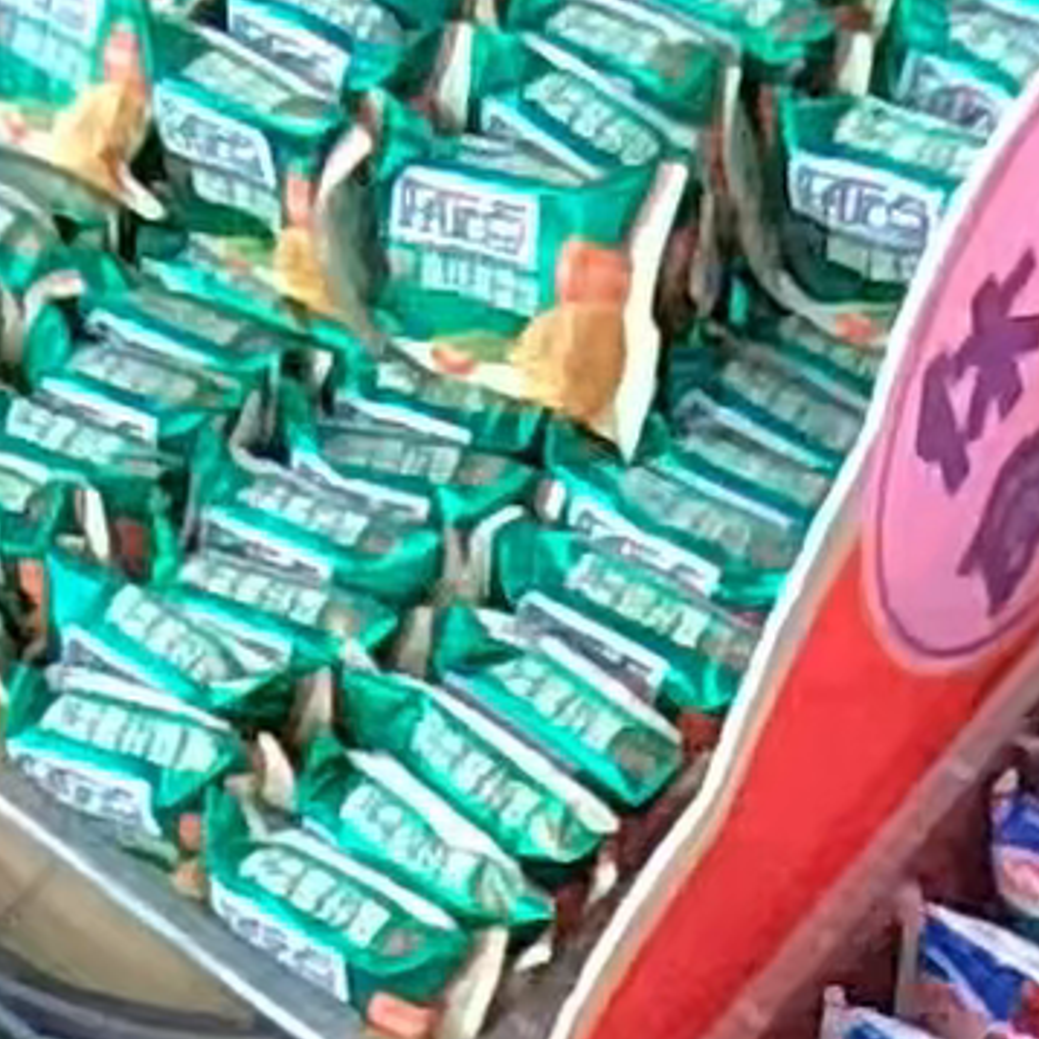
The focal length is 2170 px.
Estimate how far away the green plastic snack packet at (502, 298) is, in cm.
50.0
